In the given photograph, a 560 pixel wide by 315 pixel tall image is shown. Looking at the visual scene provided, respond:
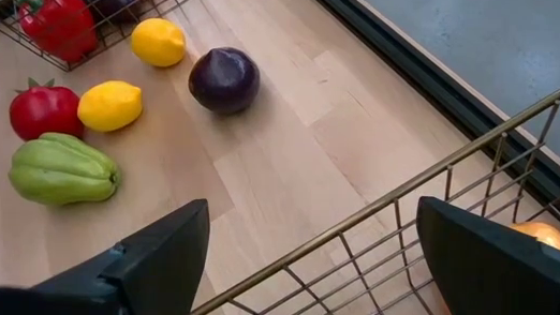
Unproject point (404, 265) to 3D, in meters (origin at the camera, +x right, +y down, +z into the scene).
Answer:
(0.087, 0.075, 0.242)

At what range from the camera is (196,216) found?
0.308ft

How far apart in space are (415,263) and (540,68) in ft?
4.482

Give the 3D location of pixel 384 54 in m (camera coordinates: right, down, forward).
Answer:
(0.102, -0.101, 0.341)

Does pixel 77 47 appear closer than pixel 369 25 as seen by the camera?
No

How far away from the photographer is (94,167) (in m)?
0.334

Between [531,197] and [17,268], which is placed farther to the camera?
[17,268]

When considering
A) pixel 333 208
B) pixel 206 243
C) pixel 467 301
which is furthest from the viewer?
pixel 333 208

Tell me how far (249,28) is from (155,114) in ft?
0.496

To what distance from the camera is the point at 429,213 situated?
98 millimetres

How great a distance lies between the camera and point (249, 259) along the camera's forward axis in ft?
0.948

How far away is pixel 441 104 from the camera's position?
0.300m

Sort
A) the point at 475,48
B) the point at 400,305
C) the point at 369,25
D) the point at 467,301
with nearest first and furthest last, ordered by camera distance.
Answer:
the point at 467,301 < the point at 400,305 < the point at 369,25 < the point at 475,48

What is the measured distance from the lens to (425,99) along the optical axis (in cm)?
31.4

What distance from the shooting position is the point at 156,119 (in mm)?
390

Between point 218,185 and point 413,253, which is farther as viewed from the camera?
point 218,185

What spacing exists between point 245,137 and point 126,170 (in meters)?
0.134

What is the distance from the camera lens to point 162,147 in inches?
14.52

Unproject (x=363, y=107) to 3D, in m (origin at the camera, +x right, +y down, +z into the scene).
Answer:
(0.078, -0.047, 0.328)

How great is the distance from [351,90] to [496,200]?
15.7 cm

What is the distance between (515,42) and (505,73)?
15.7 centimetres

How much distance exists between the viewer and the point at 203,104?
343 millimetres

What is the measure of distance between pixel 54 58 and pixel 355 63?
1.399ft
